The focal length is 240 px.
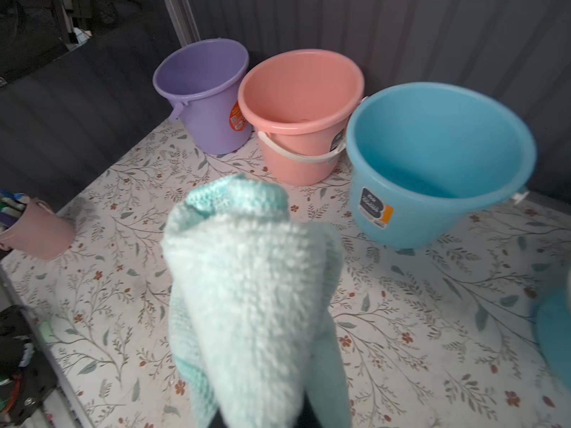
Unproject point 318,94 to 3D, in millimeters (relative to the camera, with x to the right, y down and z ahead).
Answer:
(67, -240, 518)

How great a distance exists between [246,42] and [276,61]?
0.255 m

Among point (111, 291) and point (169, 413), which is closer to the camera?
point (169, 413)

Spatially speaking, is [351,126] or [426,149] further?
[426,149]

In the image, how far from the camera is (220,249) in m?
0.056

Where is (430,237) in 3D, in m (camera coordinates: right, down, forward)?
(0.226, 0.034, 0.396)

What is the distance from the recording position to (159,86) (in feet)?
1.597

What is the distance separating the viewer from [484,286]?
412 mm

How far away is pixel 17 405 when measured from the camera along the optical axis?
355 millimetres

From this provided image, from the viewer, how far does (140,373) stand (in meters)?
0.381

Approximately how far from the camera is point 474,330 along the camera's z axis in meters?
0.382

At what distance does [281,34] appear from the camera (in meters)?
0.569

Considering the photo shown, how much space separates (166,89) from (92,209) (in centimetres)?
33.2

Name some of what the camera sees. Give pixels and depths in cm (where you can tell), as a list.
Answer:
- purple bucket (206,88)
- pale mint cloth (251,296): 5.5 cm
- pink marker cup (29,229): 43.0 cm

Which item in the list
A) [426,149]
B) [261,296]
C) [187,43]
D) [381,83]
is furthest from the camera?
[187,43]

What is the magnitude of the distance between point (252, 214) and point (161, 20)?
834mm

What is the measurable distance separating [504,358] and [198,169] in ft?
2.125

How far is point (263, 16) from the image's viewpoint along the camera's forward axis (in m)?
0.563
